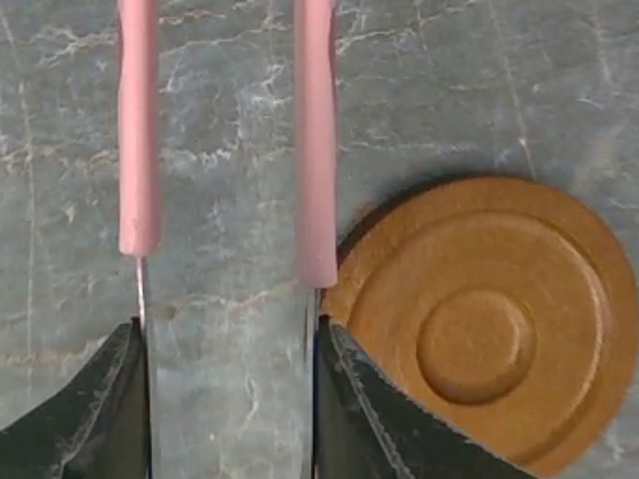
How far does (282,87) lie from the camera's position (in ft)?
0.804

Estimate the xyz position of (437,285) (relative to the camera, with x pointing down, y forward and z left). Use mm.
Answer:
(14, 258, -36)

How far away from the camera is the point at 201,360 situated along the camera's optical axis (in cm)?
25.5

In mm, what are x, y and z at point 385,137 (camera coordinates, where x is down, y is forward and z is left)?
(-32, 255, -20)

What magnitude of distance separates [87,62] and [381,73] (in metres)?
0.089

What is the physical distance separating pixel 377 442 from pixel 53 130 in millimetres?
173

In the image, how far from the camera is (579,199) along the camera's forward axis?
0.900ft

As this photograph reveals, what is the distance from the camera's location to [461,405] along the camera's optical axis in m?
0.269

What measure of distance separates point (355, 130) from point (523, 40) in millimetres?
60

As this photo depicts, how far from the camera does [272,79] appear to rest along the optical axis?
244 mm

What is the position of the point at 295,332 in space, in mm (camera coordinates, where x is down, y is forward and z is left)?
(30, 260, 8)

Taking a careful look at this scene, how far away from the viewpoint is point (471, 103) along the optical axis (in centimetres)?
26.0

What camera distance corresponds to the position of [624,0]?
10.45 inches

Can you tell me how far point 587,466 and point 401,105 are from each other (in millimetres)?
145

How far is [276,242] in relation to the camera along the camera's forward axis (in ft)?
0.832

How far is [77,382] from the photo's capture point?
0.110 metres

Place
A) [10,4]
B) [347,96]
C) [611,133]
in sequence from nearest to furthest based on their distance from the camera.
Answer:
[10,4] < [347,96] < [611,133]

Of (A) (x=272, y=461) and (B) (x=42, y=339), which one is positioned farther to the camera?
(A) (x=272, y=461)

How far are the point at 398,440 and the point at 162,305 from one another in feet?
0.549

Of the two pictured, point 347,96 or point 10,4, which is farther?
point 347,96

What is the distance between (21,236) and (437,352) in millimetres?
135

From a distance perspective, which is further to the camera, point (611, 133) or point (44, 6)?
point (611, 133)

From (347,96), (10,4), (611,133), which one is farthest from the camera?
(611,133)
